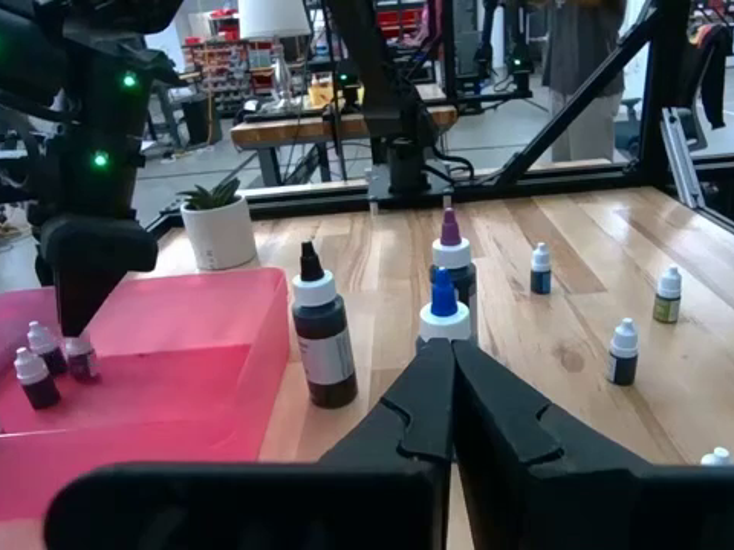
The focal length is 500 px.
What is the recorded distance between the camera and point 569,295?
0.450m

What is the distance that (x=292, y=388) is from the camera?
38.0 centimetres

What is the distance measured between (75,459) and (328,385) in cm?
14.8

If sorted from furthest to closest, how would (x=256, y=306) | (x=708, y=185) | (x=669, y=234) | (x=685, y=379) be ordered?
(x=708, y=185) → (x=669, y=234) → (x=256, y=306) → (x=685, y=379)

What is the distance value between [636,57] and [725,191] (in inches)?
9.34

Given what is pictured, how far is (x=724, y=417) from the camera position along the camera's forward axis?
28.8 centimetres

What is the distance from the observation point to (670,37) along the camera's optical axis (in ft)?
2.030

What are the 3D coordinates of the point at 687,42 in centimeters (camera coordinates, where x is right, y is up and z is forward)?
(42.7, 31.2, 62.1)

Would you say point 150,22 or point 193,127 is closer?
point 150,22

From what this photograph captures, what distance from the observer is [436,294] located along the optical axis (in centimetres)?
26.6

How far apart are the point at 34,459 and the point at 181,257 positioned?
1.293ft

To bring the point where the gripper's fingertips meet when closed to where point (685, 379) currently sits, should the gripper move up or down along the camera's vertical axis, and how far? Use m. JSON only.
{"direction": "down", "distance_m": 0.053}

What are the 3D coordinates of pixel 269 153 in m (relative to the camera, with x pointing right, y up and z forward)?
(-0.242, 0.307, 1.280)

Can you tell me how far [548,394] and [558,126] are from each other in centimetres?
49.0

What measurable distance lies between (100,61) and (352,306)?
27.7 cm

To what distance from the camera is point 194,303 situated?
17.12 inches

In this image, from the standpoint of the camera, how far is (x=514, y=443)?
0.198 feet

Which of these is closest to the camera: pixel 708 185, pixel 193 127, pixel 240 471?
pixel 240 471

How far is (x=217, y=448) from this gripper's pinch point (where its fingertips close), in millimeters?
213

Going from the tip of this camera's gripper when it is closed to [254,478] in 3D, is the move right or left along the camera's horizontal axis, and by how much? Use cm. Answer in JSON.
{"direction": "left", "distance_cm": 2.8}

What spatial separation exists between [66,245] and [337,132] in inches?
32.28

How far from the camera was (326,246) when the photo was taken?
2.096 ft

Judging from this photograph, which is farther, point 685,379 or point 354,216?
point 354,216

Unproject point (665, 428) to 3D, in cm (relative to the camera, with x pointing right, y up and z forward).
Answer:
(18.5, -9.5, 28.8)

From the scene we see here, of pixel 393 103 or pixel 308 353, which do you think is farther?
pixel 393 103

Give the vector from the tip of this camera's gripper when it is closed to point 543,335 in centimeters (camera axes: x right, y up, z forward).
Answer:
(12.5, -3.0, 28.8)

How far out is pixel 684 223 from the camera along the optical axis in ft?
1.853
